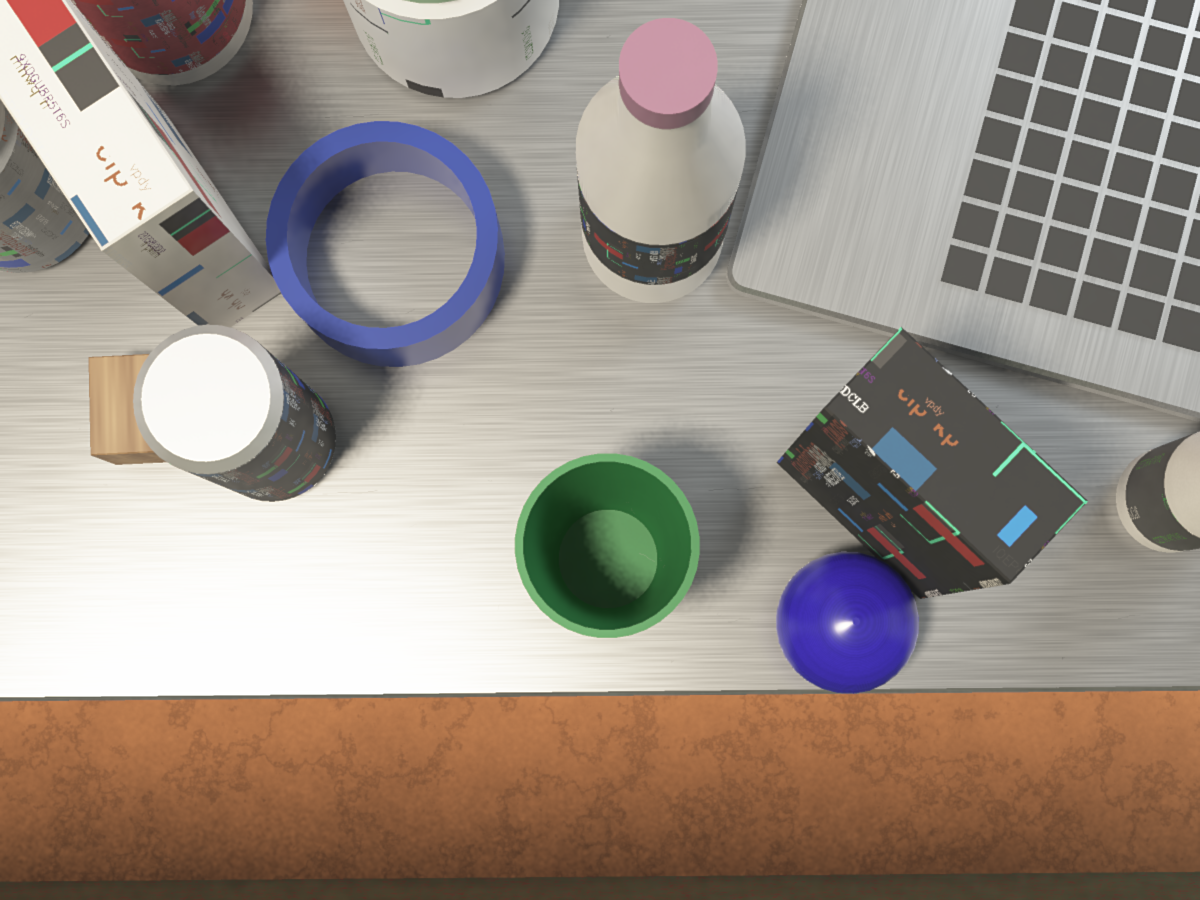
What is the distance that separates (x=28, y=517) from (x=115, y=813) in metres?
0.89

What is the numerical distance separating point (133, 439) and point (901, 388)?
0.32 meters

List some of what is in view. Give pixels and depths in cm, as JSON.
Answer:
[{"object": "bottle", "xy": [659, 165], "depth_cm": 62.3}]

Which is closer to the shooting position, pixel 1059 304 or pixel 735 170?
pixel 735 170

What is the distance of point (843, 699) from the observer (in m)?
1.62

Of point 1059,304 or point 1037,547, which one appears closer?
point 1037,547

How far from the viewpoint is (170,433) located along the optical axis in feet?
2.15

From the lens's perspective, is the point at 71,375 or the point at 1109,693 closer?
the point at 71,375

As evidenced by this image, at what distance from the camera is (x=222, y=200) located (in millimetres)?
784

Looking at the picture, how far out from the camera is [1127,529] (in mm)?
782

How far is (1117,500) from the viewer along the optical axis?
783mm

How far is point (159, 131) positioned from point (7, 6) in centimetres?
6.5

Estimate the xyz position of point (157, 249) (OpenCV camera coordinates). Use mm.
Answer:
(-154, -70, 653)

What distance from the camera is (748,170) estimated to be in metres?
0.80

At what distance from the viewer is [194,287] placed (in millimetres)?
716

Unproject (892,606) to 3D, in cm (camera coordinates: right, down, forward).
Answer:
(11.4, 6.1, 73.0)

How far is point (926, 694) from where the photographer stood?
1617 mm

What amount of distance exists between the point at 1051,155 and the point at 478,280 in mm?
247
